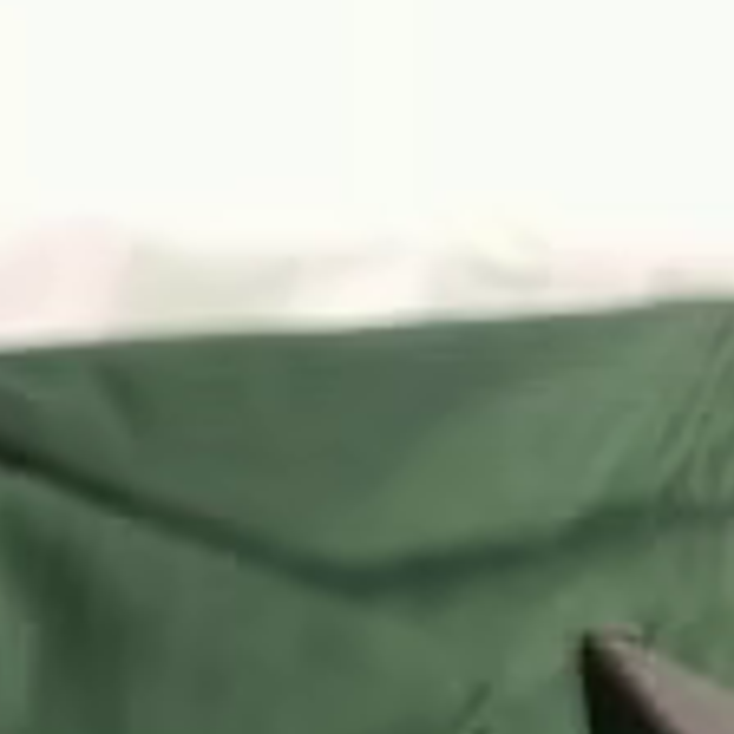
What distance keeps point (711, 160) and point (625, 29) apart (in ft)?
0.17

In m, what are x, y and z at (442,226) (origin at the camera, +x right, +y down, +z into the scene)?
(0.015, -0.027, 0.308)

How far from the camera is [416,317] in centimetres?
30.9

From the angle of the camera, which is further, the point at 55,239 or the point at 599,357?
the point at 599,357

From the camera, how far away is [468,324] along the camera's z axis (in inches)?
12.67

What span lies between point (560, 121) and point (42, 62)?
0.435 feet

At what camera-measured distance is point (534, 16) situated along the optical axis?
31.3 cm

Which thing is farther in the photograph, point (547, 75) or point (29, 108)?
point (547, 75)

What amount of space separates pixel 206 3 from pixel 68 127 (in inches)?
1.25

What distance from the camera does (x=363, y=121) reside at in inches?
11.18

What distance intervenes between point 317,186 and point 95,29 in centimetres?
5.8

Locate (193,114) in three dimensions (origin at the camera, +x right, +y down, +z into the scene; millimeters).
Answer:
(-28, -40, 253)

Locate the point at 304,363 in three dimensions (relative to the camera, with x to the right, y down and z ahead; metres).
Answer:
(-0.011, -0.001, 0.288)

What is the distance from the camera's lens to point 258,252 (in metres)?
0.27

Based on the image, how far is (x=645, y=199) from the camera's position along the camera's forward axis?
0.36 m

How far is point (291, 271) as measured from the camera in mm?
280

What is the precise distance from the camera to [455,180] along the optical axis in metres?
0.31

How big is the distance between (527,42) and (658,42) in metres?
0.05

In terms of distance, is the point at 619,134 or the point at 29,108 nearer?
the point at 29,108

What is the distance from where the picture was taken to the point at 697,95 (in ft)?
1.20

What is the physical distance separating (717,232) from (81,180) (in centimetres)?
19.7
